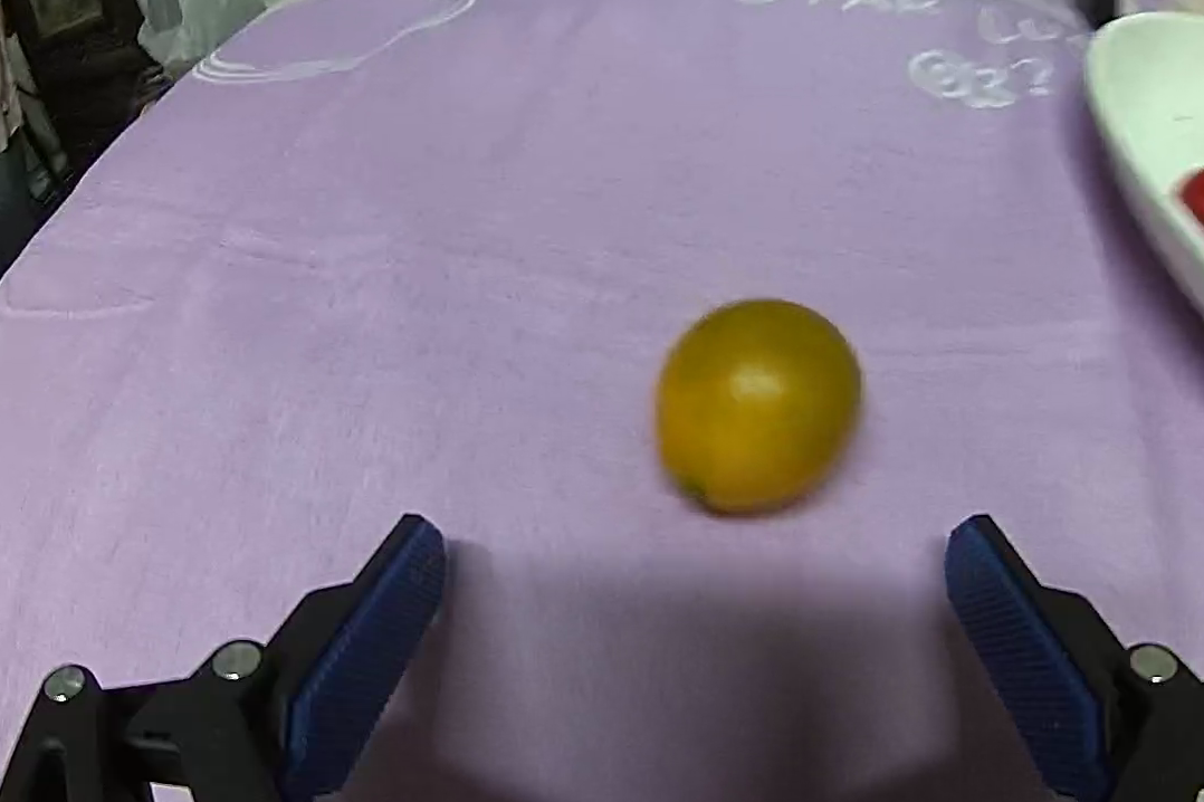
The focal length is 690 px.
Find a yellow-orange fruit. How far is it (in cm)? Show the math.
Pixel: (758, 404)
Opposite edges: (758, 299), (758, 515)
Size in the image = 515 − 299 = 216 px
Real size ≈ 3.9 cm
Depth = focal length × real size / size in the image = 690 × 3.9 / 216 = 12.5 cm
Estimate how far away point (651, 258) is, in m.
0.174
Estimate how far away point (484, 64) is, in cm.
24.4
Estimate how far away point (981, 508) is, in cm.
12.7
